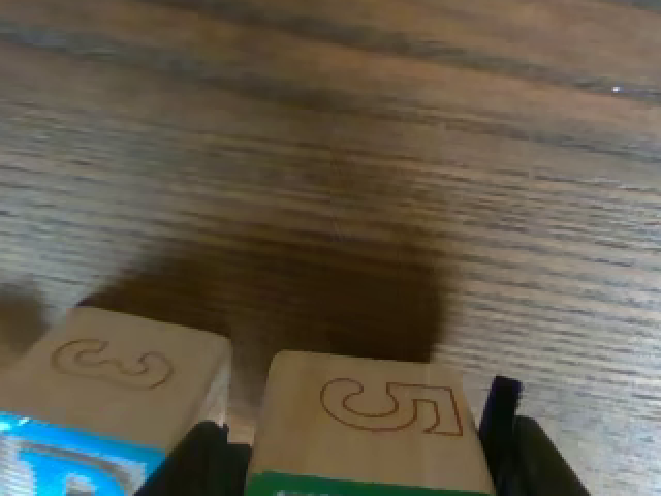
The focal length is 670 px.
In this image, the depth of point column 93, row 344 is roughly 0.112 meters.
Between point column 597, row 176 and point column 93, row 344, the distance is 0.084 meters.
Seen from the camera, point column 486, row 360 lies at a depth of 0.115 meters.
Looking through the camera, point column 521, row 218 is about 0.104 meters away.
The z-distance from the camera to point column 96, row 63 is 0.104 meters.
